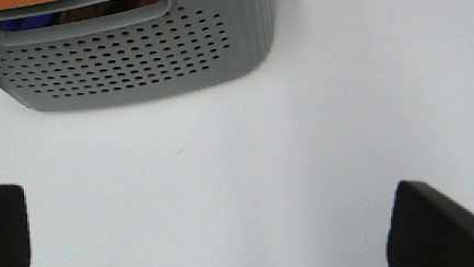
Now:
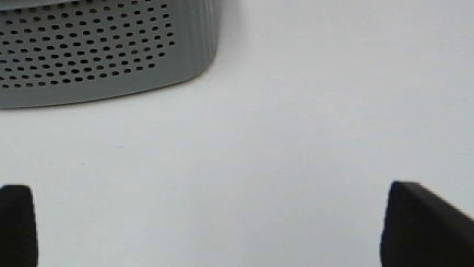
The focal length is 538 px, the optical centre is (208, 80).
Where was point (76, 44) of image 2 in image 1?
[125, 58]
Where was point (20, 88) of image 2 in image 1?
[71, 96]
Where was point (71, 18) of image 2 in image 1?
[117, 38]
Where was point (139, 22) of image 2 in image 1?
[190, 33]
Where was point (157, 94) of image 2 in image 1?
[213, 89]
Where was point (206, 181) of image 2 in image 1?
[273, 192]
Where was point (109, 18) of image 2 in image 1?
[158, 33]
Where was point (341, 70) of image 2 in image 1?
[415, 55]
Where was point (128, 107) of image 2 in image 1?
[183, 106]
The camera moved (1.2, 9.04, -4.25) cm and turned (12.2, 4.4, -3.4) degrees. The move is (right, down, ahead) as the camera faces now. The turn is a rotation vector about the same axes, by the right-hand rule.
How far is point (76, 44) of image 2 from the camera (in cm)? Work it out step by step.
In image 1: (125, 58)
Lens distortion: small
With the camera's turn undone = (125, 58) rotated by (-12.2, -4.4, 3.4) degrees = (79, 168)
Disparity in y = 168 - 44 = 124 px
Pixels from centre = 168 - 80 = 88 px
Depth = (focal length * move down - pixels from centre * move ahead) / disparity = (538 * 9.04 - 88 * (-4.25)) / 124 = (4863.52 - (-374)) / 124 = 5237.52 / 124 = 42.2 cm
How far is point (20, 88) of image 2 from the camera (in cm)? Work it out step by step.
In image 1: (71, 96)
Lens distortion: small
With the camera's turn undone = (71, 96) rotated by (-12.2, -4.4, 3.4) degrees = (17, 205)
Disparity in y = 205 - 88 = 117 px
Pixels from centre = 205 - 80 = 125 px
Depth = (focal length * move down - pixels from centre * move ahead) / disparity = (538 * 9.04 - 125 * (-4.25)) / 117 = (4863.52 - (-531.25)) / 117 = 5394.77 / 117 = 46.1 cm
